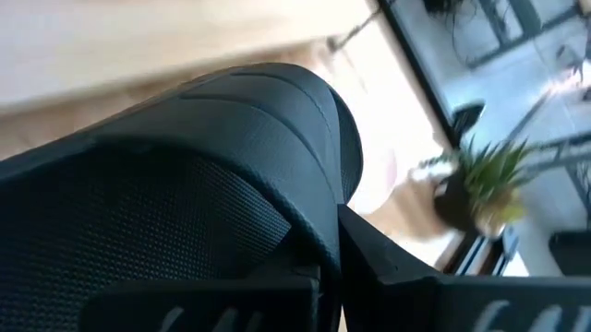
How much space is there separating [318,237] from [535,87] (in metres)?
4.20

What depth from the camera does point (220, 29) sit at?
0.25 metres

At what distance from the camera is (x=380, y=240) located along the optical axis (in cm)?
7.7

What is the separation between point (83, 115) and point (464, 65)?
3.24 m

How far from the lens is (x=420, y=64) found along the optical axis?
1.725ft

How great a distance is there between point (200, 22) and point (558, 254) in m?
3.89

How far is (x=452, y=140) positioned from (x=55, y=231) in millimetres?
549

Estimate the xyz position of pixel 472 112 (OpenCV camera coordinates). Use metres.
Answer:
(0.307, -0.096, 0.536)

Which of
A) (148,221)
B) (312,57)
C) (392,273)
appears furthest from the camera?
(312,57)

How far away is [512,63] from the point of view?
3.20m

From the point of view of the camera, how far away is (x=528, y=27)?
2828 millimetres

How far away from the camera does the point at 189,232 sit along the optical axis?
0.367ft

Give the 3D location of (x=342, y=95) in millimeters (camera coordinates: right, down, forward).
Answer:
(52, -91, 385)

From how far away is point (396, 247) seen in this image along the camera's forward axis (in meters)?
0.07

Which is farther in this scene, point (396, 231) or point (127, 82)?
point (396, 231)

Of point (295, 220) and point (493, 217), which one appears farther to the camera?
point (493, 217)

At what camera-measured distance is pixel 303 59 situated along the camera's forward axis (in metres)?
0.36

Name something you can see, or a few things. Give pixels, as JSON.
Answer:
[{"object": "textured black slide", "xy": [186, 185]}]
